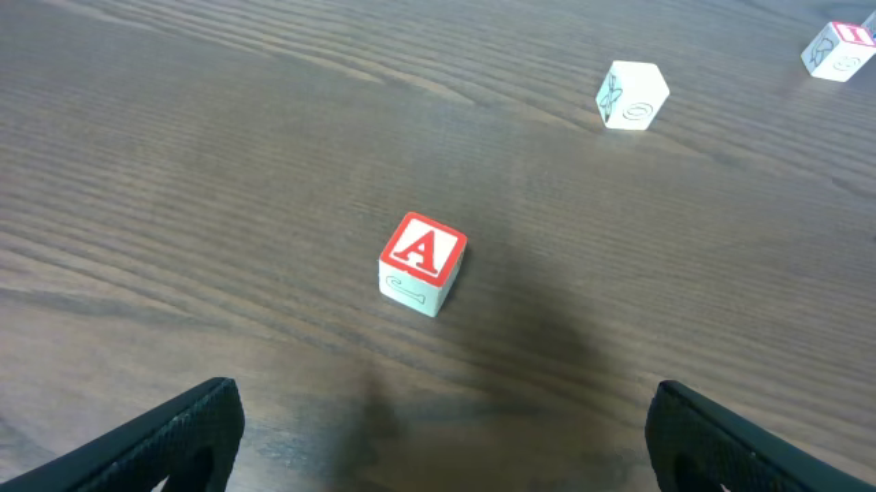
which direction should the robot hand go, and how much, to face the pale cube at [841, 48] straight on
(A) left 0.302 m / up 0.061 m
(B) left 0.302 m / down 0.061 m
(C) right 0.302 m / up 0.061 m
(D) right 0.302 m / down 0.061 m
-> C
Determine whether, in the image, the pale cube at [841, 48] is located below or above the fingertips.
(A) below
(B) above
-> B
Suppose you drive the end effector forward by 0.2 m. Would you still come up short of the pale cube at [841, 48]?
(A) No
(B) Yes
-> B
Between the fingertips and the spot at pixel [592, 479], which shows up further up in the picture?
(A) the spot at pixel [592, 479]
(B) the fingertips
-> B
